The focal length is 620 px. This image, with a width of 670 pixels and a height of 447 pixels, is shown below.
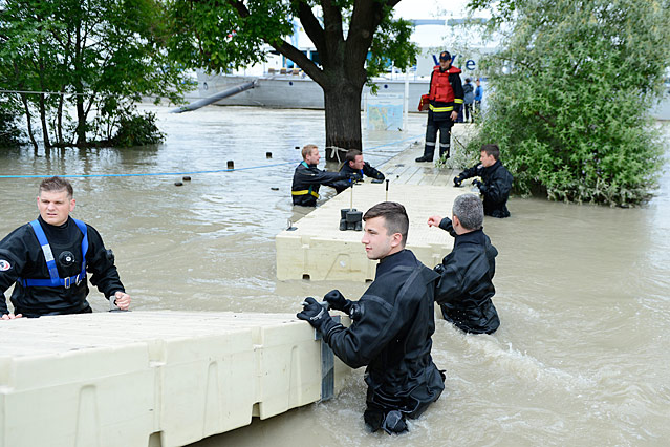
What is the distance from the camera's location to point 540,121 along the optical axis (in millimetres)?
10367

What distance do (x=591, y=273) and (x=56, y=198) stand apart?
5.11m

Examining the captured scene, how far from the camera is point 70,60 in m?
15.0

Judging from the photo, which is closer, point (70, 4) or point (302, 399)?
point (302, 399)

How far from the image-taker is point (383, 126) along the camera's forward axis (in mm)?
23547

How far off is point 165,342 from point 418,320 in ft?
4.24

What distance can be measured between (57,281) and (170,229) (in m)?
4.13

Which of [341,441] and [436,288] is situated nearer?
[341,441]

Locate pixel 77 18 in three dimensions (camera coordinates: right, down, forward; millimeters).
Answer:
(-5922, -4706, 14344)

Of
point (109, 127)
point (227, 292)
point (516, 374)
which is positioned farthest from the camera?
point (109, 127)

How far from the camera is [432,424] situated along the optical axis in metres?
3.48

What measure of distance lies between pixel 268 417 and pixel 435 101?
8928 mm

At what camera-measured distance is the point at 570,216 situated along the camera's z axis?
30.2 feet

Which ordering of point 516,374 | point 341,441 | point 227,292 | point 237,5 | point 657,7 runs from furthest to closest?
point 237,5
point 657,7
point 227,292
point 516,374
point 341,441

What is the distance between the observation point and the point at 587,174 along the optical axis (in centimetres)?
995

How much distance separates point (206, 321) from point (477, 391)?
69.0 inches

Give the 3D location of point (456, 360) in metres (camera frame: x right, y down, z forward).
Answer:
(0.85, 0.95, 4.34)

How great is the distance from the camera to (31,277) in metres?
3.93

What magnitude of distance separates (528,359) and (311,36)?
1089cm

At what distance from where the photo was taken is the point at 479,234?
445cm

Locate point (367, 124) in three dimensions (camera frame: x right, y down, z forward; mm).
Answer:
(1256, -3829, 24141)

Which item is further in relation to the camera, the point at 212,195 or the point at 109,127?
the point at 109,127

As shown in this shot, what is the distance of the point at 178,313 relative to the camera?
3.97 m
